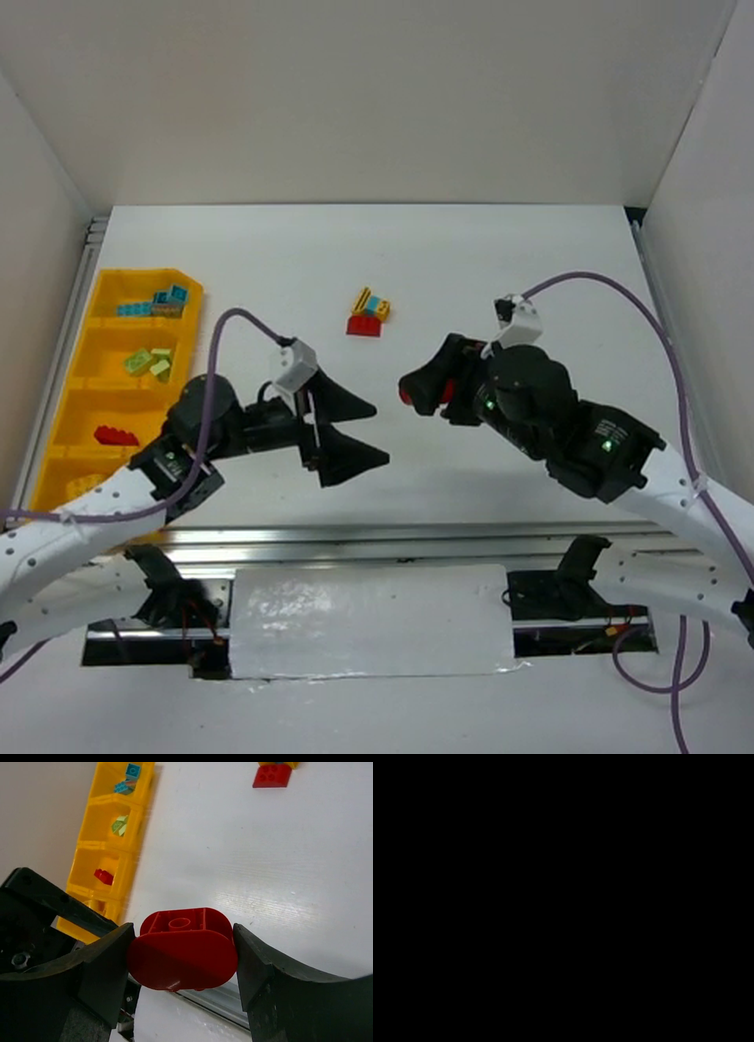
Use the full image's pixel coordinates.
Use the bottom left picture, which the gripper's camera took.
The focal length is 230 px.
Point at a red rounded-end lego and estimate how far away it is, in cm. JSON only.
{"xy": [180, 957], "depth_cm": 12.2}
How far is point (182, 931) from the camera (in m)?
0.12
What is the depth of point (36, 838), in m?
0.65
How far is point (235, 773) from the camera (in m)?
0.46
